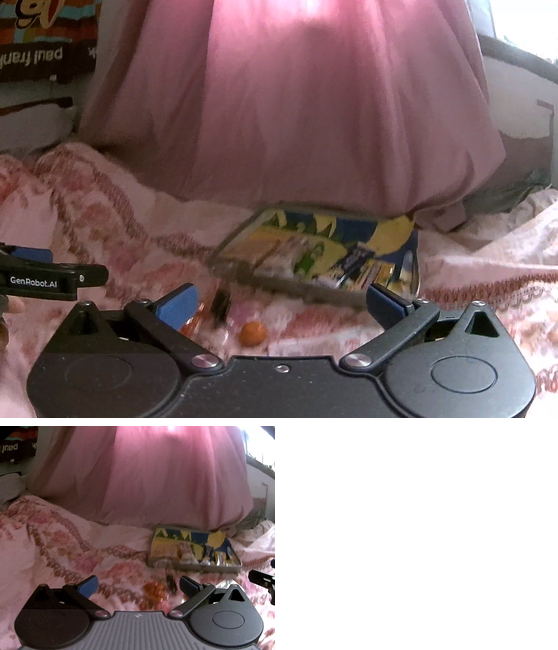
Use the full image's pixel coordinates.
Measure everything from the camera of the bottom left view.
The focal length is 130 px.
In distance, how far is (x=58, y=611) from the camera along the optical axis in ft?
0.176

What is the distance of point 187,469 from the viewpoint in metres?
0.571

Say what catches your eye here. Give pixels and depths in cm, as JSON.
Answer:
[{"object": "blurred orange wrapper", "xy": [154, 589], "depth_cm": 31.2}, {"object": "bedspread", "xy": [51, 538], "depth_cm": 36.3}, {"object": "shallow tin box", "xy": [194, 565], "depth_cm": 37.9}, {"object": "big pink pillow", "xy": [154, 474], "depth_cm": 62.8}]

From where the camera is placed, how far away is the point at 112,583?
1.131 feet

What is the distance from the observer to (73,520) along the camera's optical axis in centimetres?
48.8

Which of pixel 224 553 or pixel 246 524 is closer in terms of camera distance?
pixel 224 553

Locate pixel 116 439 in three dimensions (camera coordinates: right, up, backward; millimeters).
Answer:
(-120, 565, -504)

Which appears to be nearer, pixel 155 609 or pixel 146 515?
pixel 155 609

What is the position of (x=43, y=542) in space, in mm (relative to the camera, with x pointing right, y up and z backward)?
(-312, 8, -333)

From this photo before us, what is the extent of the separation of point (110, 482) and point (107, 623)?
720 millimetres

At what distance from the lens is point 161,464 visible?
60.1 cm

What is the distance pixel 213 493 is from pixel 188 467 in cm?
19.6

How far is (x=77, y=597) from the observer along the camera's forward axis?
7.5cm

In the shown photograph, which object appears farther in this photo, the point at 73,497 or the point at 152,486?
the point at 73,497

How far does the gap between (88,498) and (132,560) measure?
1.849ft

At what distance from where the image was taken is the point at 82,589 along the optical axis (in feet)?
0.320

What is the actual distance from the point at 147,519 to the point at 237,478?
1.927 feet

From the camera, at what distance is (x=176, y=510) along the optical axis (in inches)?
26.47
